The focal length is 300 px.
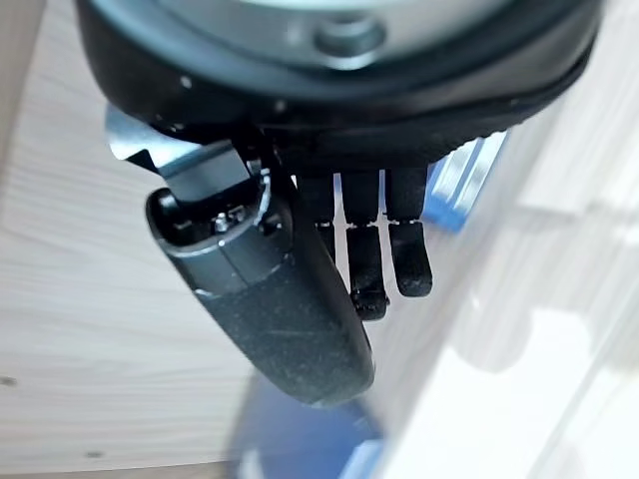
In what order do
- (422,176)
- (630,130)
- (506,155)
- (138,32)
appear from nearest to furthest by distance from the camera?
1. (138,32)
2. (422,176)
3. (630,130)
4. (506,155)

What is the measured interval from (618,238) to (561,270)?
32 millimetres

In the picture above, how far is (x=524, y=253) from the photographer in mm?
203

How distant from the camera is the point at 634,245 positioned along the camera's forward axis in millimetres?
159

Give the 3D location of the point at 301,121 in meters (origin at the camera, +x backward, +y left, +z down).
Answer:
(-0.057, 0.003, -0.024)

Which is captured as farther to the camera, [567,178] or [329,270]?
[567,178]

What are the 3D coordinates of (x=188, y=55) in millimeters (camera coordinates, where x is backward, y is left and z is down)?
(-44, 19, -28)

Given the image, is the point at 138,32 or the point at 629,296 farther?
the point at 629,296

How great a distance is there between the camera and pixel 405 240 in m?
0.144

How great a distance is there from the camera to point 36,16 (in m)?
0.217

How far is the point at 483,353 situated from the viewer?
21.0 centimetres

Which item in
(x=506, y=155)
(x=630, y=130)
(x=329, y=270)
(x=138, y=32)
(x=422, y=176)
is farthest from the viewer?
(x=506, y=155)

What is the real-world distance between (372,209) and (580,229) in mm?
136

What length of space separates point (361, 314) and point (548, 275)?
5.36 inches

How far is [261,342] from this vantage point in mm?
72

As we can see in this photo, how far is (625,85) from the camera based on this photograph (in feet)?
0.583

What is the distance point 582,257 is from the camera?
17.7 cm

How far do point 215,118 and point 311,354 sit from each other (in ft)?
0.188

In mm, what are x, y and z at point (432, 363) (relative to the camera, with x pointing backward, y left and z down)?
(-238, -91, 91)

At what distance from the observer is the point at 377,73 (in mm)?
48

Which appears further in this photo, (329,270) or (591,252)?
(591,252)

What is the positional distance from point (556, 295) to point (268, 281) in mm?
199

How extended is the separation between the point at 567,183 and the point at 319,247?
0.667 feet
